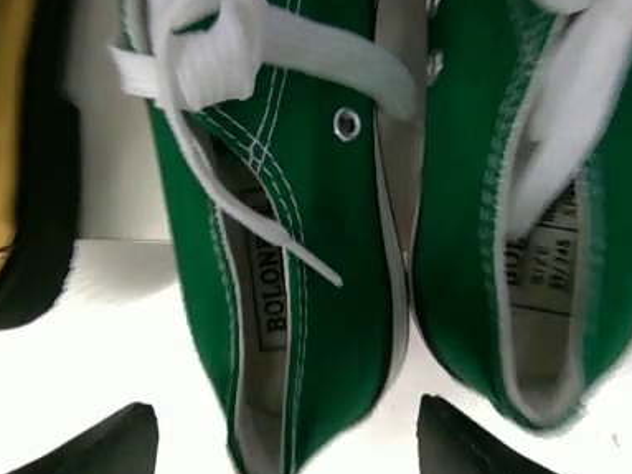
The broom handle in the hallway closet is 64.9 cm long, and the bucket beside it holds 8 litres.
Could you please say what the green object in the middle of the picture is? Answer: It is a green canvas sneaker with a white lace.
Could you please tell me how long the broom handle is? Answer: 64.9 cm
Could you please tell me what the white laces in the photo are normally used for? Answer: Tying shoes
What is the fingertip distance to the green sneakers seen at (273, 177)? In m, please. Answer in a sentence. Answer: I estimate 0.054 m.
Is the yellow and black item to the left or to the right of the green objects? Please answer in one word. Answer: Left
